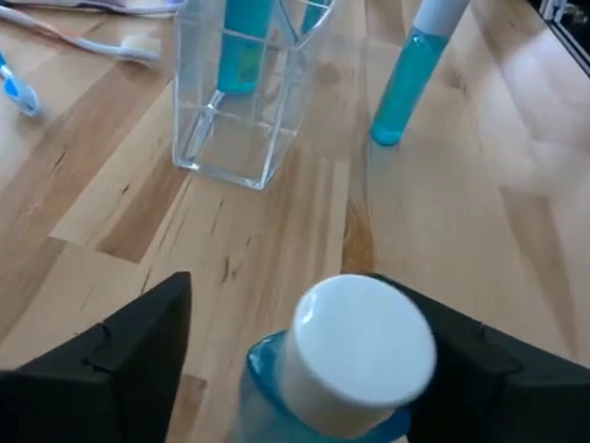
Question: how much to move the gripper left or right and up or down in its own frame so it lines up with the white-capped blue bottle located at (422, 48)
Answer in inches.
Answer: 4.0 in right; 2.9 in up

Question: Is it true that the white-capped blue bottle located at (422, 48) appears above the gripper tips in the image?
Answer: yes

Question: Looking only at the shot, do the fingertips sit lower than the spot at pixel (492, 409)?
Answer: no

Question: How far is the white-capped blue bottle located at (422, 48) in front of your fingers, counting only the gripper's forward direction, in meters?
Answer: 0.167 m

